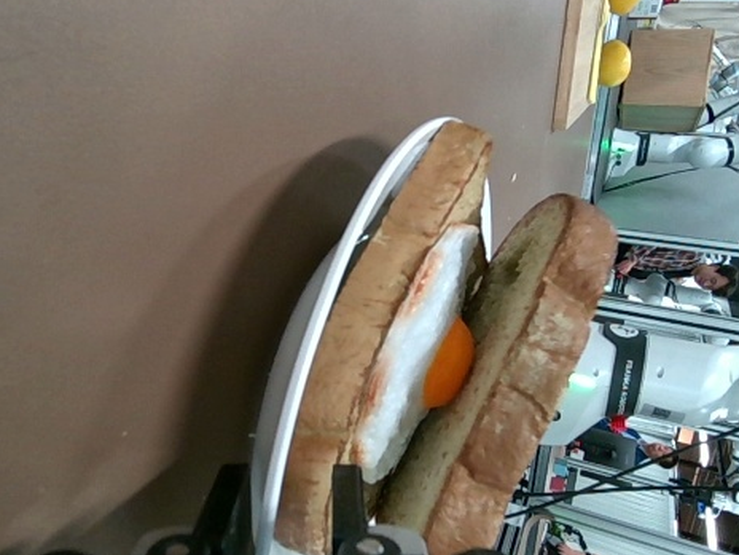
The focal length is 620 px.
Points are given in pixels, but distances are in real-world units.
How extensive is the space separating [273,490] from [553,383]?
8.4cm

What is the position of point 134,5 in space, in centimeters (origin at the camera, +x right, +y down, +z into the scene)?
(-4.5, -5.2, 11.5)

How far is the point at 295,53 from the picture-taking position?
0.174 m

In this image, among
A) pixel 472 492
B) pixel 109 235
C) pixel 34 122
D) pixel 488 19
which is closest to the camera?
pixel 34 122

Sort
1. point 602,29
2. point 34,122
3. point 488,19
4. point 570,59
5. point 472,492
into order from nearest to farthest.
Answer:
point 34,122
point 472,492
point 488,19
point 570,59
point 602,29

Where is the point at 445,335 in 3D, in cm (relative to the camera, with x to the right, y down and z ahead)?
(2.4, 1.9, 20.1)

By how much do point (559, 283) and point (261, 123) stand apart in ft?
0.321

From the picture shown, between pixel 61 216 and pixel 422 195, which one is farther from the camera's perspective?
pixel 422 195

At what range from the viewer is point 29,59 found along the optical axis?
0.315 ft

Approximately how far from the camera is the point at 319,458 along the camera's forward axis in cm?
16.8

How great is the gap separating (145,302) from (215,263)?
0.026 m

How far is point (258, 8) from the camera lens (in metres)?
0.153

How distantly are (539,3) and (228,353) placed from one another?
19.21 inches

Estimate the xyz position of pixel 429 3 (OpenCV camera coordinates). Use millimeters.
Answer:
(26, -121, 273)

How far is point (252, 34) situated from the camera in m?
0.152

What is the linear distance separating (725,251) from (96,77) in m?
2.257

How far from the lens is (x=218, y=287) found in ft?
0.519

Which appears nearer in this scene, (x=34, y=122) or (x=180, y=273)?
(x=34, y=122)

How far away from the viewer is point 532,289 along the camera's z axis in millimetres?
191

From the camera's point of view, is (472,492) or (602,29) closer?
(472,492)

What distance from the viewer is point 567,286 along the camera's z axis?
0.610 feet

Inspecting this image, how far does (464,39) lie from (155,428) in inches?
10.76

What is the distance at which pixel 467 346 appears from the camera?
0.207m
